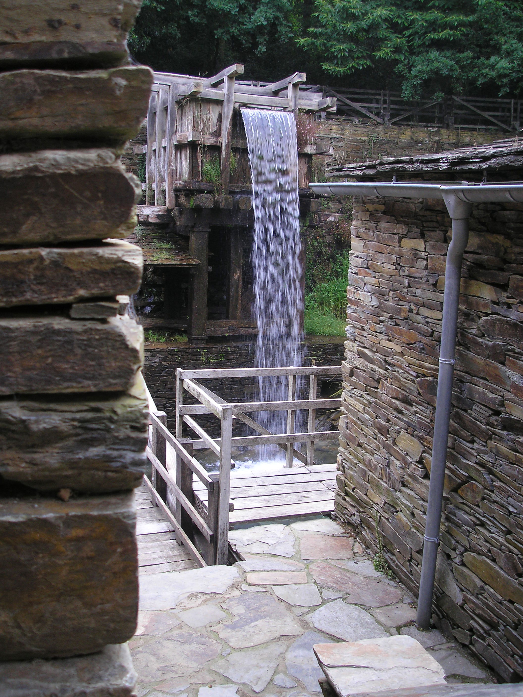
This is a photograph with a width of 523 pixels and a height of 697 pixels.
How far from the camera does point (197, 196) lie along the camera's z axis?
36.1 feet

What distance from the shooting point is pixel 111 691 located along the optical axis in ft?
3.95

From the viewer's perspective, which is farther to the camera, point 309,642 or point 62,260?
point 309,642

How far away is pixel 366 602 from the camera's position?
4.10 metres

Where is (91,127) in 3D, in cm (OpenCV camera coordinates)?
(-31, -41, 116)

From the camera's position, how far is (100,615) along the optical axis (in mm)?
1220

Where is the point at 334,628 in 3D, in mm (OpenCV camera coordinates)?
(437, 1686, 3756)

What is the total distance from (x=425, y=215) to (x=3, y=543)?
11.7ft

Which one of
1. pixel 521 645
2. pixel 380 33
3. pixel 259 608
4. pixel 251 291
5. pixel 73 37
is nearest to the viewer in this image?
pixel 73 37

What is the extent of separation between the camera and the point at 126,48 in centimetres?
118

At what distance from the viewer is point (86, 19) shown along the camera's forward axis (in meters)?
1.13

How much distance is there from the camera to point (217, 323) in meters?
12.4

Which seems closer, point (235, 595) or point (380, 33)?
point (235, 595)

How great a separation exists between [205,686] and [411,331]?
100 inches

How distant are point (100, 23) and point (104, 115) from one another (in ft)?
0.54

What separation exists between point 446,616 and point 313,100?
33.7 feet

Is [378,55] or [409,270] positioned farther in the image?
[378,55]

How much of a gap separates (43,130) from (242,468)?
9043 mm

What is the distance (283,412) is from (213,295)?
3216 mm

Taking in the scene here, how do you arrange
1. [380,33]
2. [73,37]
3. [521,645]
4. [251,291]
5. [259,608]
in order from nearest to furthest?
1. [73,37]
2. [521,645]
3. [259,608]
4. [251,291]
5. [380,33]

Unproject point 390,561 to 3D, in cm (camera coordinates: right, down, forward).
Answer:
(95, 157, 460)

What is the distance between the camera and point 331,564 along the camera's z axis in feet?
15.2

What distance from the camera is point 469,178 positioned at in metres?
3.63
